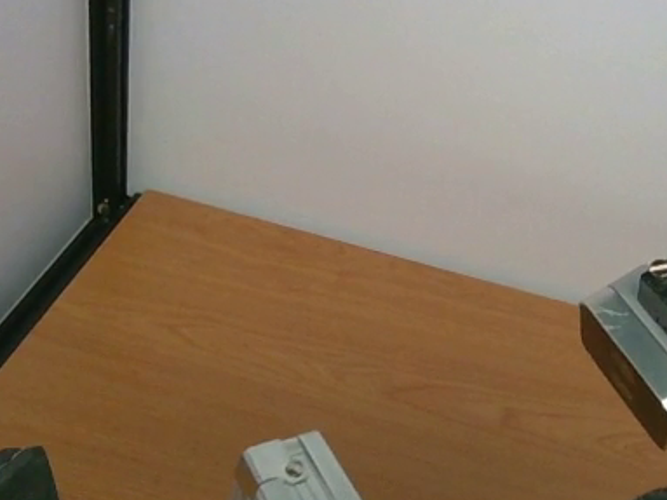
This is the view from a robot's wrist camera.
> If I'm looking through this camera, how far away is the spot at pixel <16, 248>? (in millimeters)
640 millimeters.
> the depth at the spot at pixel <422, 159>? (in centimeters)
70.3 centimeters.
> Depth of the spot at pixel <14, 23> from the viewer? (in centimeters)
54.3 centimeters.
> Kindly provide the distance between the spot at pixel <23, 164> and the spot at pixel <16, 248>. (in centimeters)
8.0 centimeters.
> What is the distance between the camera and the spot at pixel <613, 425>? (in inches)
24.7 inches.
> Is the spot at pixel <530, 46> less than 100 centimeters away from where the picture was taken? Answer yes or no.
Yes.
